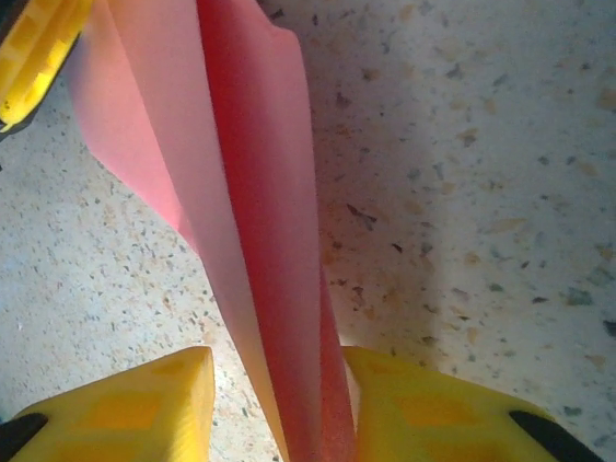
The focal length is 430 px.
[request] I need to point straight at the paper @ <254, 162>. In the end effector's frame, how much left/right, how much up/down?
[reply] Left: 0.004 m, up: 0.041 m.
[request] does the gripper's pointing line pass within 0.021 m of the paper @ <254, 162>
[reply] Nope.
